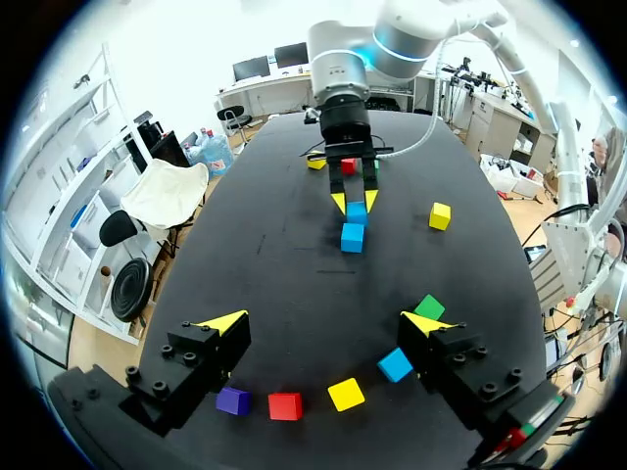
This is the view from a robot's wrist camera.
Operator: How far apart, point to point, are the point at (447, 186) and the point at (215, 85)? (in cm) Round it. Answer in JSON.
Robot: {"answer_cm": 312}
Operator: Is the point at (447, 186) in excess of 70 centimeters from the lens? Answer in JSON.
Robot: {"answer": false}
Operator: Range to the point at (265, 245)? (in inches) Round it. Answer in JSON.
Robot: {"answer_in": 13}
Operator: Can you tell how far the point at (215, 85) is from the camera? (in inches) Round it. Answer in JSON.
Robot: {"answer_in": 77}
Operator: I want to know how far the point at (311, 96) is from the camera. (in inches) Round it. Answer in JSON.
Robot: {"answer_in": 101}
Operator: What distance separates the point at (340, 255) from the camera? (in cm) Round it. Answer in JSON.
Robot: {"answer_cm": 30}
